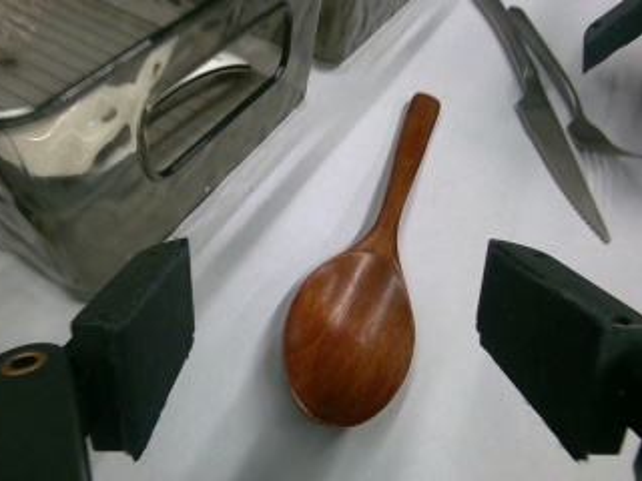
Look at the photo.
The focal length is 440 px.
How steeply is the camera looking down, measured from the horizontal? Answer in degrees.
about 53 degrees
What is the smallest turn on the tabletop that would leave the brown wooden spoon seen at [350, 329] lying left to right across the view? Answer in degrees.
about 69 degrees
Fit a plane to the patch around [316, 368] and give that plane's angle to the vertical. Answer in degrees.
about 83 degrees
